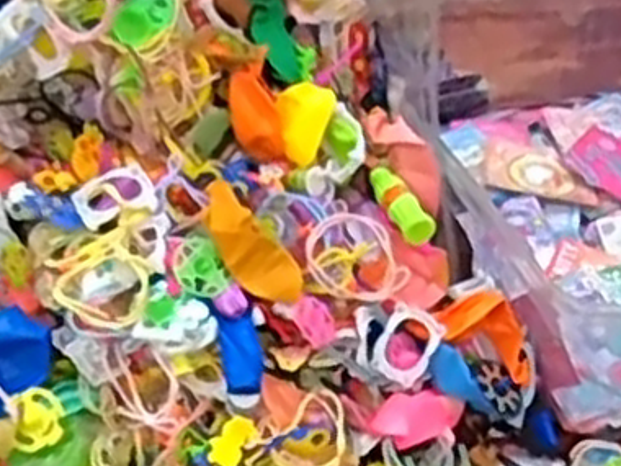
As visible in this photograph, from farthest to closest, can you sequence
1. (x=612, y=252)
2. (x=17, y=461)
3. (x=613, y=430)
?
1. (x=612, y=252)
2. (x=613, y=430)
3. (x=17, y=461)

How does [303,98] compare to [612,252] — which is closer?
[303,98]

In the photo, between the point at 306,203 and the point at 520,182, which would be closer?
the point at 306,203

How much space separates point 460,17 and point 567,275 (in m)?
0.575

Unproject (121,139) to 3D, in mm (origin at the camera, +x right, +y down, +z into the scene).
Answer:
(-108, -53, 675)

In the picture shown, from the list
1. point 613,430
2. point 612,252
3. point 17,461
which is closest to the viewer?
point 17,461

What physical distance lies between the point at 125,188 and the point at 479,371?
226mm

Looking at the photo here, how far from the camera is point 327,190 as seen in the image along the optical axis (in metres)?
0.658

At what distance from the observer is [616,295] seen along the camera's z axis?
71.7cm

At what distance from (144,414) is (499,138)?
380 millimetres

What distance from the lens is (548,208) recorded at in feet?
2.574

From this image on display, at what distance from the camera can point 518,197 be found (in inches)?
30.95

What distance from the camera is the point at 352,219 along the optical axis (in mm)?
650

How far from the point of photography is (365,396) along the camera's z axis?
62.7 cm

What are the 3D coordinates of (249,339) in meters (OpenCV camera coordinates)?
(-0.032, 0.057, 0.600)

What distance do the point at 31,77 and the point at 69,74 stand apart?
0.030m

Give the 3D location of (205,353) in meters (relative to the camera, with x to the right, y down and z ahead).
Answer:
(-0.056, 0.066, 0.611)

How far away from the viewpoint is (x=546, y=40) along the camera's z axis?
1254mm

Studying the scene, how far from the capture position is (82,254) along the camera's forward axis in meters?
0.627

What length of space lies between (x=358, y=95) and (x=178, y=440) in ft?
0.827

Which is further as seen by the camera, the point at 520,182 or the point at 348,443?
the point at 520,182

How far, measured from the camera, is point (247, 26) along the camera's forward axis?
70.1 centimetres

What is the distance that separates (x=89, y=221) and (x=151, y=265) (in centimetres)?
4.8
